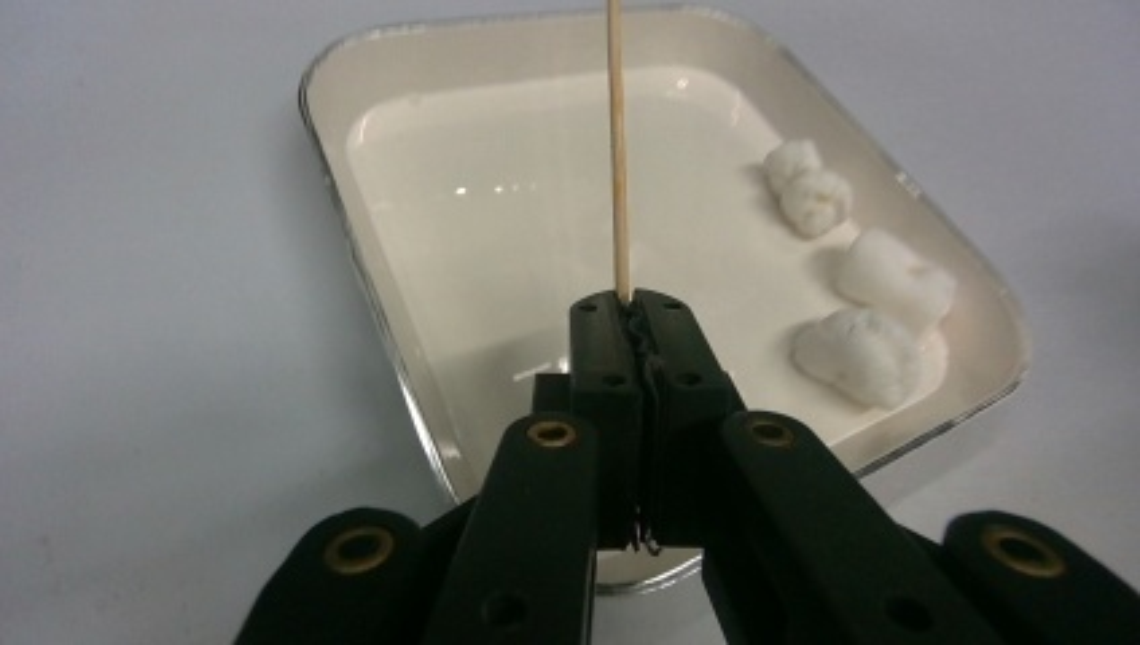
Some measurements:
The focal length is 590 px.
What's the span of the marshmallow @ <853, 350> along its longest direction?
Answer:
around 0.03 meters
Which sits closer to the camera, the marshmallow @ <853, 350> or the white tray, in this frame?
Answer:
the marshmallow
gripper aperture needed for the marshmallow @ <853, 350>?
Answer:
around 0.02 meters
